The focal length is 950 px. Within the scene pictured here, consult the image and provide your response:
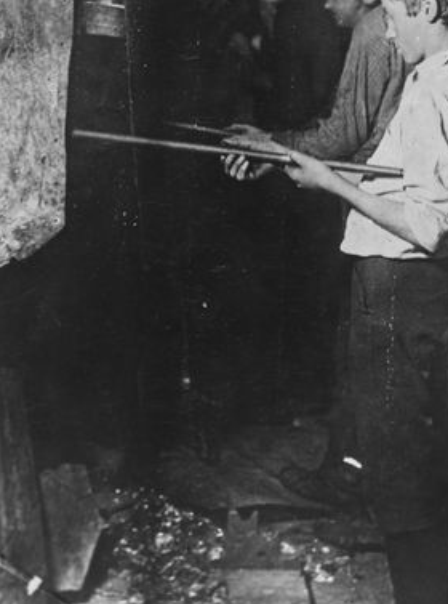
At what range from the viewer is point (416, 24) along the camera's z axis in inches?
112

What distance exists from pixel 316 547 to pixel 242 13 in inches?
70.6

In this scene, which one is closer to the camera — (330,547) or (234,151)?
(234,151)

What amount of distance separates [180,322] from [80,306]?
0.31 meters

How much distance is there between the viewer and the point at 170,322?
292 centimetres

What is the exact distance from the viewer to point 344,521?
3261mm

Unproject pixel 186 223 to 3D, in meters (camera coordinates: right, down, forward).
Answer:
(-0.11, -0.24, 2.84)

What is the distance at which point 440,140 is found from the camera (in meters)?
2.85

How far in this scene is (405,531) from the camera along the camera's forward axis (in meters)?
3.12

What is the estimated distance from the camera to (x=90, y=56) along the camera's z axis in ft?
8.90

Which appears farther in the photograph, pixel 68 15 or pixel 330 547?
pixel 330 547

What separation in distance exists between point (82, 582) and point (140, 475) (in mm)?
396

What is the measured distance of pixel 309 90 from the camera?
281cm

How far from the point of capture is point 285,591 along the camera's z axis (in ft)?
10.6

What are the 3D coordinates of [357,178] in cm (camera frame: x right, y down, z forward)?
(41, -38, 288)

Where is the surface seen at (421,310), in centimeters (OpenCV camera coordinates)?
(63, 2, 301)

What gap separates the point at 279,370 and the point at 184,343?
32cm

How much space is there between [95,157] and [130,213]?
0.65 ft

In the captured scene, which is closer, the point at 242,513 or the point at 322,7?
the point at 322,7

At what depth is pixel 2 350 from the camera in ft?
9.39

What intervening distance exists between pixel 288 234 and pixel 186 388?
585 millimetres
